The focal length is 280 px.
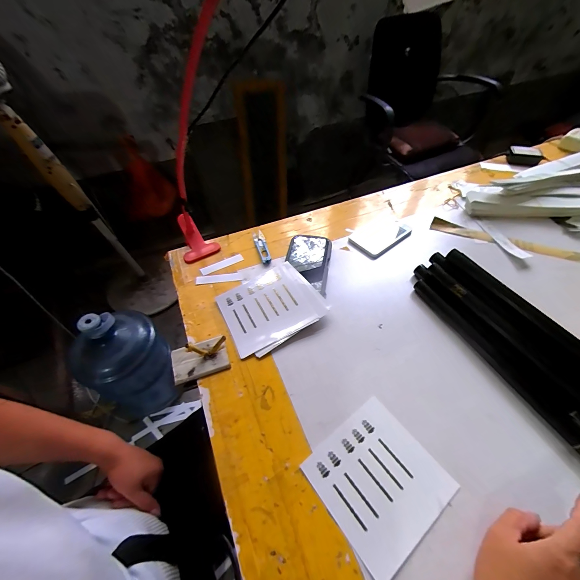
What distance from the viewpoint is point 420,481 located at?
12.78 inches

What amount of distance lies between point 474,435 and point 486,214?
45.5cm

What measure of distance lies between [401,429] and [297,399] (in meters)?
0.139

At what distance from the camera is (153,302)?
132.0 cm

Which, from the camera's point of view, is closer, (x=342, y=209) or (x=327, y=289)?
(x=327, y=289)

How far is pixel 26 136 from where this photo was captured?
2.800ft

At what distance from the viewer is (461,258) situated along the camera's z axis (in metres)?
0.458

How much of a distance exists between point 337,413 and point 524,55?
2.209 m

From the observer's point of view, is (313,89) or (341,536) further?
(313,89)

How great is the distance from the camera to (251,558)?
0.288 meters

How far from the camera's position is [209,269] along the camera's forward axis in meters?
0.540

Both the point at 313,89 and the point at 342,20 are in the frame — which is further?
the point at 313,89

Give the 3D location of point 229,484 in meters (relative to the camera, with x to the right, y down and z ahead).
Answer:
(-0.071, 0.227, 0.330)

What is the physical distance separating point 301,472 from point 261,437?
6.3cm

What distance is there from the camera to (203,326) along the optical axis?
46.3cm

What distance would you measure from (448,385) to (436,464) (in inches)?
4.27

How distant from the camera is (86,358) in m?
0.852

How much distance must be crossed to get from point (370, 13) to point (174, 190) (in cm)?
108.9

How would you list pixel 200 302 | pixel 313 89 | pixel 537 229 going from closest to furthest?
pixel 200 302, pixel 537 229, pixel 313 89

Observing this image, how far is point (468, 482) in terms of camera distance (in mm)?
322

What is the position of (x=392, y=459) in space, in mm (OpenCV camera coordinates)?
(123, 204, 341)

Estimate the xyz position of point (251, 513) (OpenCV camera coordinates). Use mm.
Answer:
(-43, 246, 311)

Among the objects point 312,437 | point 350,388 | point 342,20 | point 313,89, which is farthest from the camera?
point 313,89
